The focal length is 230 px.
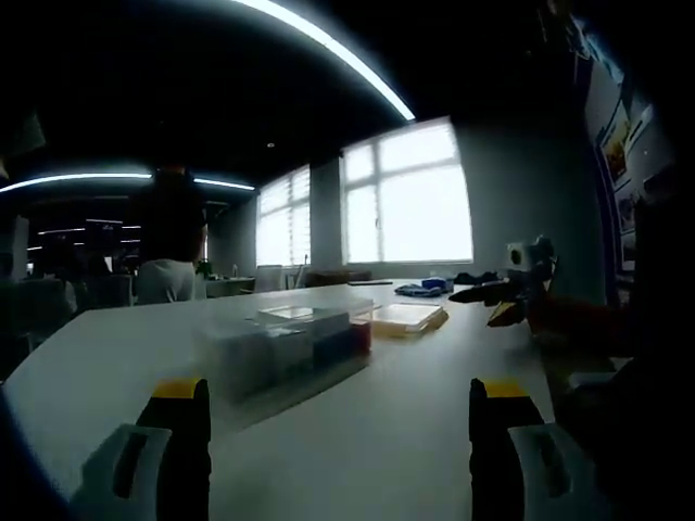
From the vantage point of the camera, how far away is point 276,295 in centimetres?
105.8

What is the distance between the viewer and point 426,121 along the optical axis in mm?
2147

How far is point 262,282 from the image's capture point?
294.5 centimetres

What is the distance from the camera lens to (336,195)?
2.994 metres

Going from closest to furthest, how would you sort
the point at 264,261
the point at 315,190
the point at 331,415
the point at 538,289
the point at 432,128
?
the point at 331,415, the point at 538,289, the point at 432,128, the point at 315,190, the point at 264,261

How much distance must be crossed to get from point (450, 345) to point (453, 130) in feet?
8.534

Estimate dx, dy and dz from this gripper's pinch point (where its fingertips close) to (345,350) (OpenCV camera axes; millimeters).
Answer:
(5, 55, 184)

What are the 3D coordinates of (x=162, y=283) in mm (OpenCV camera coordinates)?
(-1005, 54, 978)

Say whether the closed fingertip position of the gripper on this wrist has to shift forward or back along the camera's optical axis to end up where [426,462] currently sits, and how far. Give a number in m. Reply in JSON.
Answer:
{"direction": "back", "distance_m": 0.022}

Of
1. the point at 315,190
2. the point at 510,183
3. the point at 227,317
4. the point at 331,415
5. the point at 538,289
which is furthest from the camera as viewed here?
the point at 315,190

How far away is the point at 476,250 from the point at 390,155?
1.519 m

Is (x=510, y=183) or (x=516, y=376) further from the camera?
(x=510, y=183)

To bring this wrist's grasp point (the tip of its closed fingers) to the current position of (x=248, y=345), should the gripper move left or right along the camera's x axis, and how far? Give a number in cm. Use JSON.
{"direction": "left", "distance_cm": 8.9}

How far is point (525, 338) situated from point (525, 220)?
2020 millimetres

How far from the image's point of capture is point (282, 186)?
3.805 metres

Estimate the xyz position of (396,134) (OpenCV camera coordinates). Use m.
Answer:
(0.660, -1.739, 2.407)

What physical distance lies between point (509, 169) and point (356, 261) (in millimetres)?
2133

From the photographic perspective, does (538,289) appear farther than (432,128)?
No

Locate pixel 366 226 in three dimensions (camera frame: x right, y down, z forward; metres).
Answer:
(0.283, -0.595, 2.803)

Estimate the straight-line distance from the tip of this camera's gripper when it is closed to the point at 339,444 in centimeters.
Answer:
7.1

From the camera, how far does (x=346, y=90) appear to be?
2036 millimetres

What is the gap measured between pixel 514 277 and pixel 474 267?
1.949 metres

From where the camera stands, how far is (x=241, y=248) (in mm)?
4642

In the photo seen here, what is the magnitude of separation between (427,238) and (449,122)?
142.5 cm

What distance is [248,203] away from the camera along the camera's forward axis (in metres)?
4.489

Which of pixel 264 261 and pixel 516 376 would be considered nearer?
pixel 516 376

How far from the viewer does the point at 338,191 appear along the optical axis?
2.960 metres
